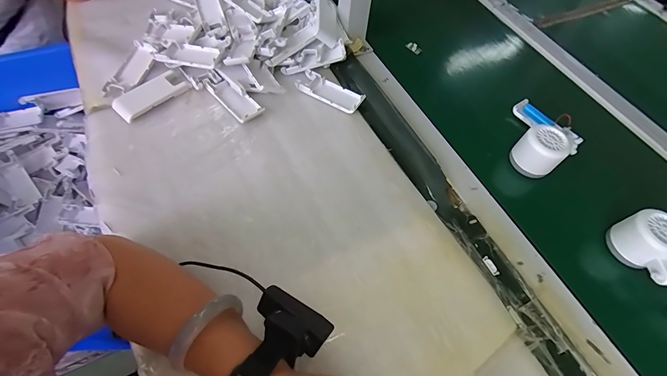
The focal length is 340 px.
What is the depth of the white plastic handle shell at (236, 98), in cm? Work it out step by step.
Edge pixels: (208, 73), (255, 117)
Physical size ≈ 9.4 cm
Size in the image = √((255 − 208)² + (117 − 73)²) = 64 px
Distance = focal length × physical size / size in the image = 340 × 9.4 / 64 = 49.9 cm
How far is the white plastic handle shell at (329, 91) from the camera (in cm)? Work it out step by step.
Edge pixels: (298, 79), (358, 107)
Physical size ≈ 10.2 cm
Size in the image = √((358 − 298)² + (107 − 79)²) = 66 px
Distance = focal length × physical size / size in the image = 340 × 10.2 / 66 = 52.5 cm
